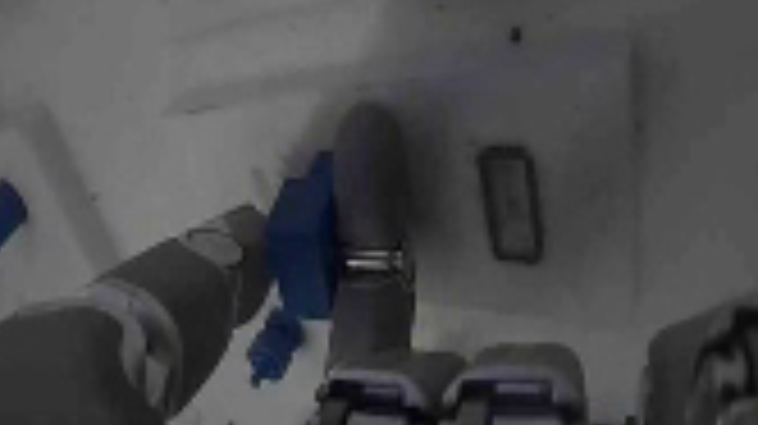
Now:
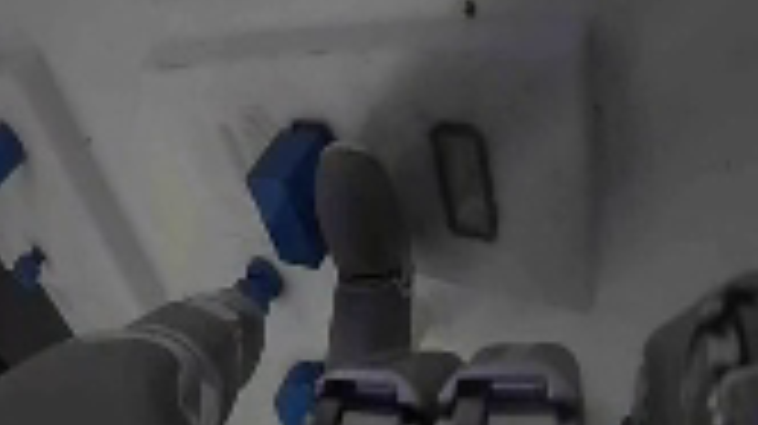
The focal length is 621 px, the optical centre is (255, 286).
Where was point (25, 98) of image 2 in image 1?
[31, 154]
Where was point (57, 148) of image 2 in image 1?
[62, 206]
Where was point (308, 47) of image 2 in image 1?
[350, 83]
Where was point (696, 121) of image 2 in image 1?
[729, 130]
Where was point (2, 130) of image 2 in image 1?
[3, 189]
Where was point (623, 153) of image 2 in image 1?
[660, 168]
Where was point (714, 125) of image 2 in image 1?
[746, 133]
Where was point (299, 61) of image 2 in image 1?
[341, 97]
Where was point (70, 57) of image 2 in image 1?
[81, 110]
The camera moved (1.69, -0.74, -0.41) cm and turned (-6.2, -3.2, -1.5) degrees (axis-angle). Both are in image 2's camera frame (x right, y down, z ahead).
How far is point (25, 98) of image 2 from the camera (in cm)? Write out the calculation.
In image 1: (31, 154)
Lens distortion: too large to triangulate
Estimated depth ≈ 21.0 cm
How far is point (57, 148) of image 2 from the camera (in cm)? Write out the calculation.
In image 1: (62, 206)
Lens distortion: too large to triangulate
Estimated depth ≈ 21.9 cm
